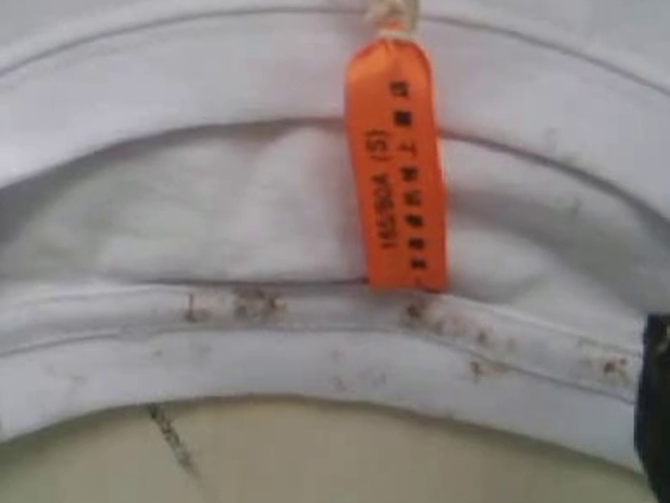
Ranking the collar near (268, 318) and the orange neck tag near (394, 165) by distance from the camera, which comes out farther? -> Farther: the collar
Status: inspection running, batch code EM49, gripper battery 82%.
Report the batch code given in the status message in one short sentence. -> The batch code is EM49.
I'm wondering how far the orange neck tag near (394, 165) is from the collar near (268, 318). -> My estimate is 4.1 centimetres.
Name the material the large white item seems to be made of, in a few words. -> White fabric
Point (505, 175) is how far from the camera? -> Looks like 14.5 centimetres.
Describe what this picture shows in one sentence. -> A close-up of a white garment with curved, stitched edges, brownish stains along one seam, and an orange tag with dark printed lettering.
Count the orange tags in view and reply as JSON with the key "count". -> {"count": 1}
